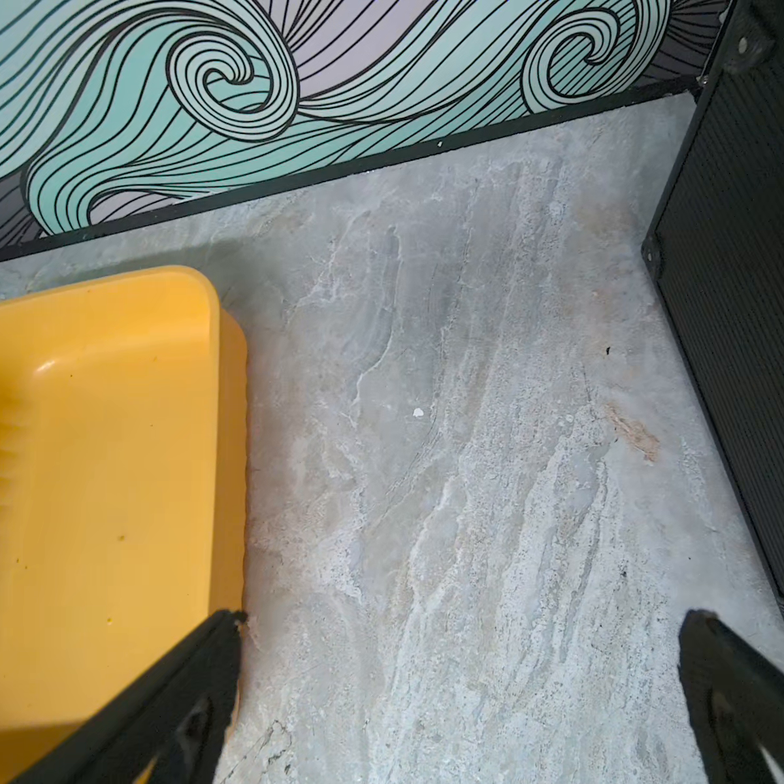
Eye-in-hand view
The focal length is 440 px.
Along the gripper's axis, how far is the yellow storage box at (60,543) ahead of the jaws?
(a) 0.44 m (b) 0.20 m (c) 0.94 m (d) 2.00 m
=> b
Which way should I jog the tool to line it up with the yellow storage box, left or right?
(a) right (b) left
=> b
